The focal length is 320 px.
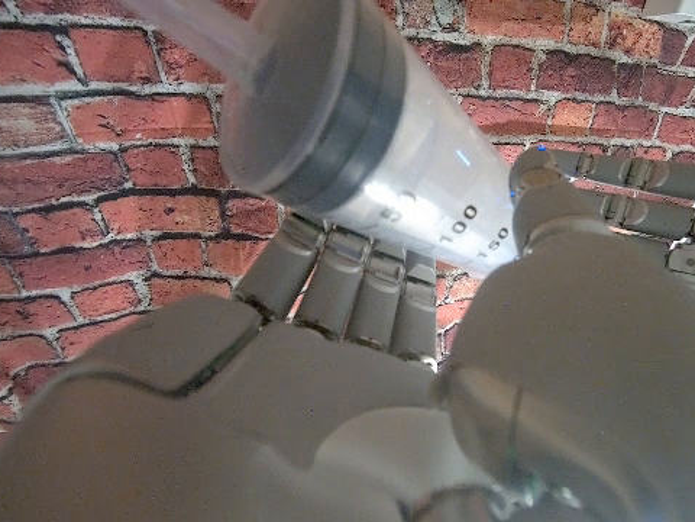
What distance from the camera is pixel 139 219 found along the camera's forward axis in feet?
1.962

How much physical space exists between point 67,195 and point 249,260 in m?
0.269

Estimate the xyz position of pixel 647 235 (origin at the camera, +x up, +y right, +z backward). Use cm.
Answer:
(1.4, 17.8, -16.9)

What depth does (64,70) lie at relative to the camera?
18.94 inches

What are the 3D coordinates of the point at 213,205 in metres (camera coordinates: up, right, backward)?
(0.085, -0.217, -0.572)

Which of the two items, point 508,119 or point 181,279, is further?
point 181,279

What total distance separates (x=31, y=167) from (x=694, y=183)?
0.733 meters

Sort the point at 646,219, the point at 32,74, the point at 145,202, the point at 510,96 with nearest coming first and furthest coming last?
1. the point at 646,219
2. the point at 32,74
3. the point at 510,96
4. the point at 145,202

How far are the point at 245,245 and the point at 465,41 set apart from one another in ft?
1.550

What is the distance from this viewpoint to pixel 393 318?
11.6 cm

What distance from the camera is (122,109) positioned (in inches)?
20.51

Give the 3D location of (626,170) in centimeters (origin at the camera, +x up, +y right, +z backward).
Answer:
(5.1, 16.9, -17.6)

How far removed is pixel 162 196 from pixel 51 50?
0.650 feet

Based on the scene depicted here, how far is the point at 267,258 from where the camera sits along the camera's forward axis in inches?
4.26

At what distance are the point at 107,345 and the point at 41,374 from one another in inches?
32.43

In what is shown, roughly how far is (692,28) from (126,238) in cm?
114.9

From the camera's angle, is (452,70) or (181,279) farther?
(181,279)

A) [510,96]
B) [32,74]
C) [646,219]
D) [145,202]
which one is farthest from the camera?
[145,202]

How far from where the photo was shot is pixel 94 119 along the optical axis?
51.8 cm

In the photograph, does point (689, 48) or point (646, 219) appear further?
point (689, 48)

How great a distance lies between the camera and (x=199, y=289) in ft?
2.053

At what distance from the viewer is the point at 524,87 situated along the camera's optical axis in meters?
0.531

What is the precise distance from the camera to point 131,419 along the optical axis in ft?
0.180
